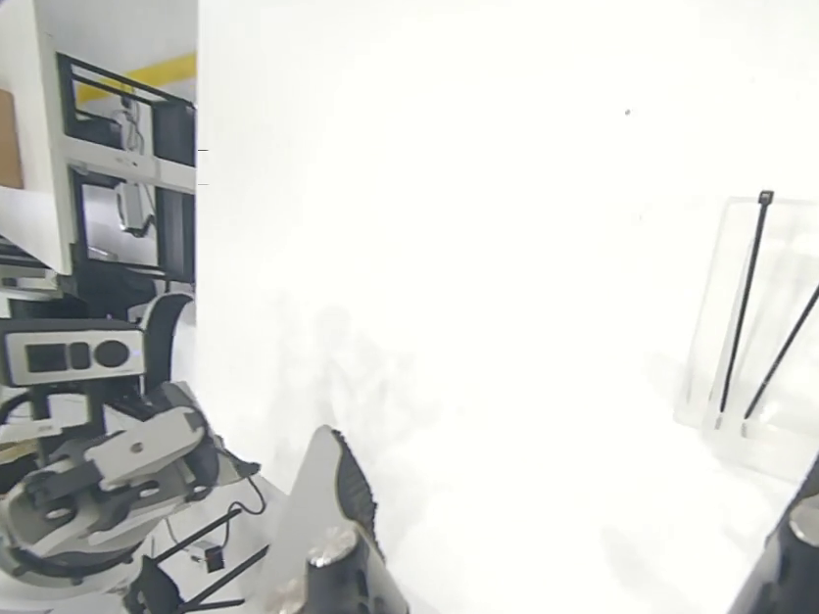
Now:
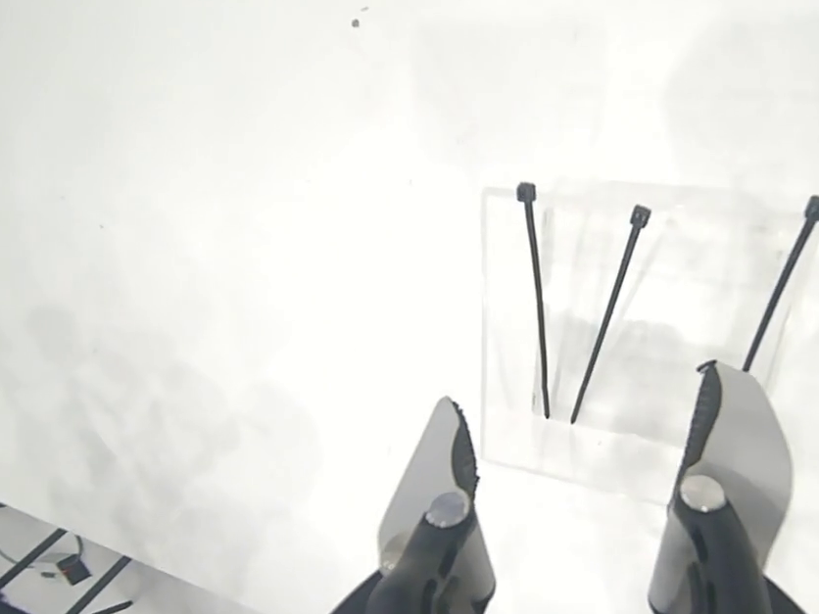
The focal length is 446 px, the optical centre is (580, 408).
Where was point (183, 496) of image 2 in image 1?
[376, 463]
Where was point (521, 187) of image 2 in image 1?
[762, 194]
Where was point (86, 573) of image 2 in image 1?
[221, 565]
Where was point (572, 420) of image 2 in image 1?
[746, 415]
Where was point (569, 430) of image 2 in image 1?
[741, 424]
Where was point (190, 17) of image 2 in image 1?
[512, 110]
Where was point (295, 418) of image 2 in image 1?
[492, 400]
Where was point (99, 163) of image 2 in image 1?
[414, 204]
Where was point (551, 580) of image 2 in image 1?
[695, 582]
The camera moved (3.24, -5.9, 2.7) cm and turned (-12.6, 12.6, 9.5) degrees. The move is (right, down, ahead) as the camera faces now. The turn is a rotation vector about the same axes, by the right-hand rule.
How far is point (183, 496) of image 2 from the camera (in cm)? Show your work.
Same point in image 1: (376, 463)
Lens distortion: too large to triangulate
Depth: about 30.6 cm
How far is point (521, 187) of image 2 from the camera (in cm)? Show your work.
Same point in image 1: (762, 194)
Lens distortion: small
Without the rotation = (762, 194) rotated by (12.6, -12.6, -9.5) degrees = (625, 52)
Disparity in y = 52 - 187 = -135 px
Pixels from centre = 52 - 408 = -356 px
Depth = (focal length * move down - pixels from centre * move ahead) / disparity = (446 * (-5.9) - (-356) * 2.7) / (-135) = (-2631.4 - (-961.2)) / (-135) = -1670.2 / (-135) = 12.4 cm
